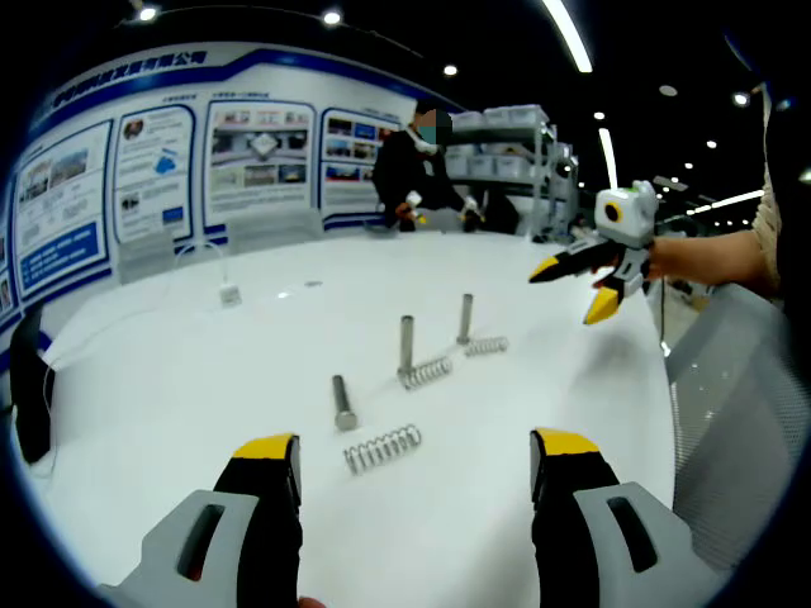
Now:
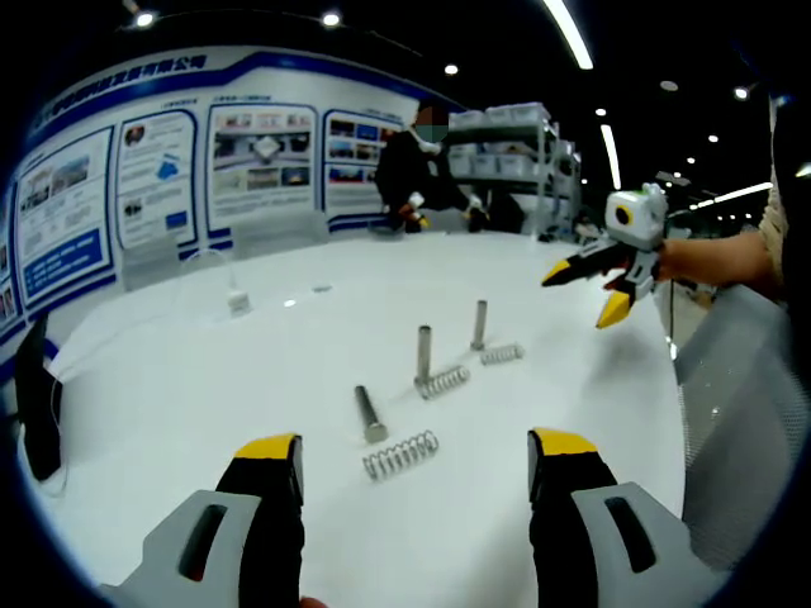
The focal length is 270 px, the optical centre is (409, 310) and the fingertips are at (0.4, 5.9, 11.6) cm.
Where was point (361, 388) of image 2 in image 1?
[339, 377]
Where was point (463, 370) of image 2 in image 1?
[446, 362]
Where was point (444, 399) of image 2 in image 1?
[426, 390]
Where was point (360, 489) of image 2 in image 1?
[341, 482]
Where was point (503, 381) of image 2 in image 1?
[488, 374]
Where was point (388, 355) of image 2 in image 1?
[372, 347]
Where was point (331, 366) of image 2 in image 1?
[315, 357]
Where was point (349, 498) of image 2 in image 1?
[331, 491]
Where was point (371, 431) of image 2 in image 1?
[343, 419]
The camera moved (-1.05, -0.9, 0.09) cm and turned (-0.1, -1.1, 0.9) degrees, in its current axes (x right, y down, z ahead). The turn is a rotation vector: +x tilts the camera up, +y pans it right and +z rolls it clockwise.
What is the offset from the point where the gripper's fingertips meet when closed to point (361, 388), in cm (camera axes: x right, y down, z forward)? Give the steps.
In image 1: (339, 377)
Lens distortion: too large to triangulate
Depth by eye ≈ 22.4 cm
Right of the camera ≈ -4.1 cm
Down from the camera ≈ 6.7 cm
From the fingertips = (right, down, depth) - fingertips = (-4.1, 6.7, 22.4) - (0.4, 5.9, 11.6) = (-4.5, 0.8, 10.8) cm
Is that point where the fingertips would close? no
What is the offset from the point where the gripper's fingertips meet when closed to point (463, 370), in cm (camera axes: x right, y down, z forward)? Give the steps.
In image 1: (446, 362)
Lens distortion: small
Corrected for the turn = (446, 362) rotated by (0.1, 1.1, -0.9) degrees = (452, 361)
Disparity in x = 452 - 463 = -11 px
Pixels from centre = 452 - 409 = 43 px
Depth = (focal length * move right - pixels from centre * move ahead) / disparity = (270 * (-1.05) - 43 * 0.09) / (-11) = (-283.5 - 3.87) / (-11) = -287.37 / (-11) = 26.1 cm
Right of the camera ≈ 5.4 cm
Down from the camera ≈ 6.0 cm
From the fingertips = (right, down, depth) - fingertips = (5.4, 6.0, 26.1) - (0.4, 5.9, 11.6) = (5.0, 0.1, 14.5) cm
Is that point where the fingertips would close? no
